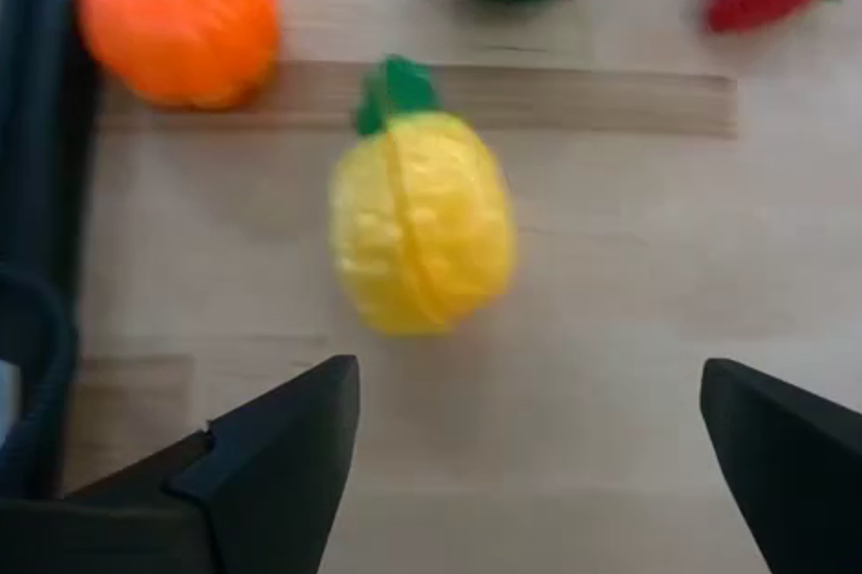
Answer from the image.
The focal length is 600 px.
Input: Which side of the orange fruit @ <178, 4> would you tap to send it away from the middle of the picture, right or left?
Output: right
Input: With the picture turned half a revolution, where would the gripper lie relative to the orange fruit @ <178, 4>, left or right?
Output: left
